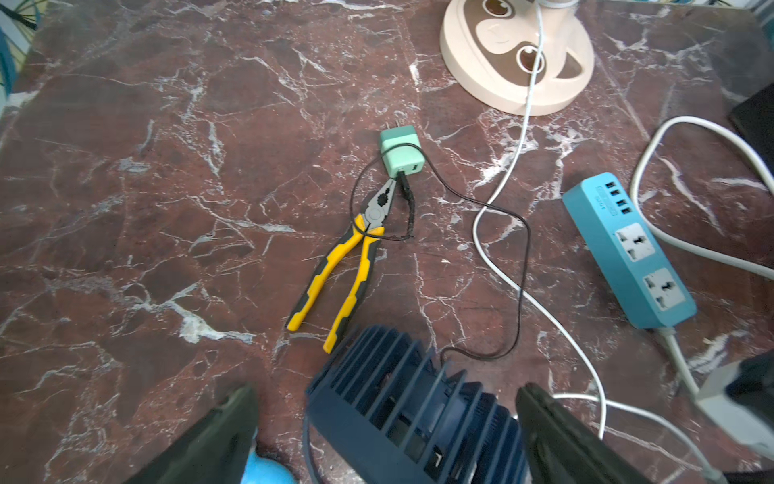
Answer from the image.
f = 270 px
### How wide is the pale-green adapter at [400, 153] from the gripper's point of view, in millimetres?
44 millimetres

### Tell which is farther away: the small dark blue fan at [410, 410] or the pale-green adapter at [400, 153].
The pale-green adapter

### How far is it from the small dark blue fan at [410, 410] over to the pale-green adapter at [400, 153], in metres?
0.234 metres

